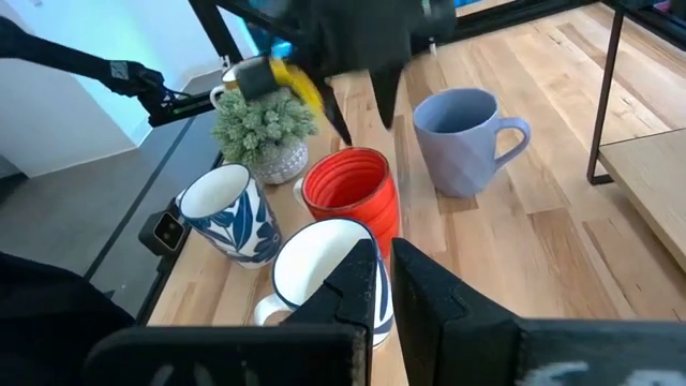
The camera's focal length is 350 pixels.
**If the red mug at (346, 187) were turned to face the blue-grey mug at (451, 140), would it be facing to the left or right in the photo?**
right

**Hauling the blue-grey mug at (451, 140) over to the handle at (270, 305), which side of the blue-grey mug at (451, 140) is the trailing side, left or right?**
right

